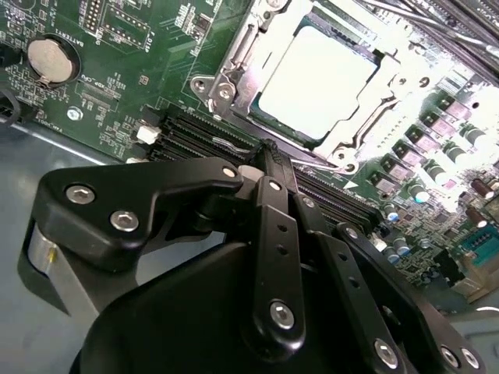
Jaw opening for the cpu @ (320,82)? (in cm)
Roughly 4.3 cm.
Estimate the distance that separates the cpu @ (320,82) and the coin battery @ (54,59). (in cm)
About 12.6 cm, straight-line.
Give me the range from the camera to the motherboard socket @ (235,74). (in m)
Its depth is about 0.149 m.
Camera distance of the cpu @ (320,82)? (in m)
Maybe 0.145 m.
